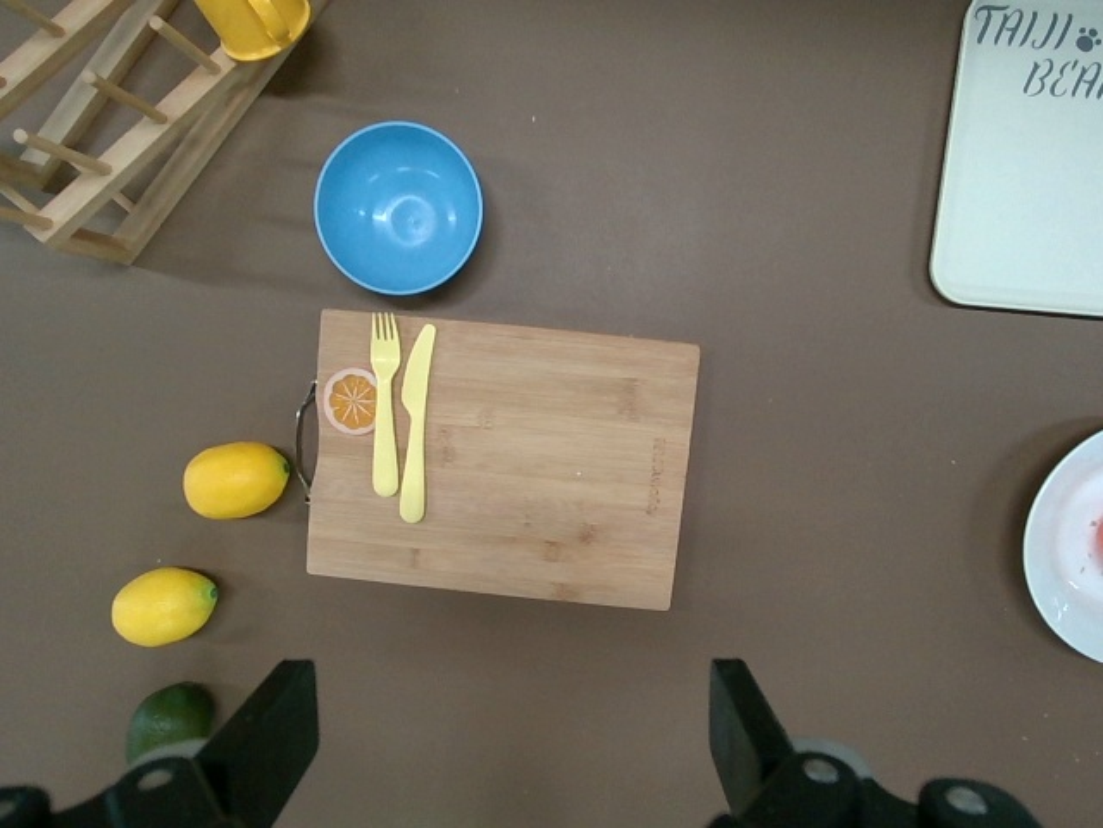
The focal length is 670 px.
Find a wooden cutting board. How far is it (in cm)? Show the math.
Pixel: (557, 432)
Edges: (318, 441), (685, 478)
Apparent size = sqrt((685 - 318)**2 + (478 - 441)**2) = 369 px
True size ~ 32.3 cm
Depth = focal length * true size / apparent size = 670 * 32.3 / 369 = 58.6 cm
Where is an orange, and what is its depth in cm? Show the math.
Pixel: (350, 388)
Edges: (348, 368), (348, 433)
Apparent size = 433 - 368 = 65 px
True size ~ 5.7 cm
Depth = focal length * true size / apparent size = 670 * 5.7 / 65 = 58.8 cm
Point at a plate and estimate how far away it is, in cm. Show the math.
Pixel: (1062, 544)
Edges: (1063, 459), (1063, 639)
Apparent size = 639 - 459 = 180 px
True size ~ 15.7 cm
Depth = focal length * true size / apparent size = 670 * 15.7 / 180 = 58.4 cm
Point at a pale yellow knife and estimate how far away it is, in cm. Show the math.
Pixel: (416, 387)
Edges: (409, 521), (420, 330)
Apparent size = sqrt((420 - 409)**2 + (521 - 330)**2) = 191 px
True size ~ 16.7 cm
Depth = focal length * true size / apparent size = 670 * 16.7 / 191 = 58.6 cm
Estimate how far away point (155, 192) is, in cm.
56.6
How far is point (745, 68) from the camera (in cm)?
56.2
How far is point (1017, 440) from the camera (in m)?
0.588
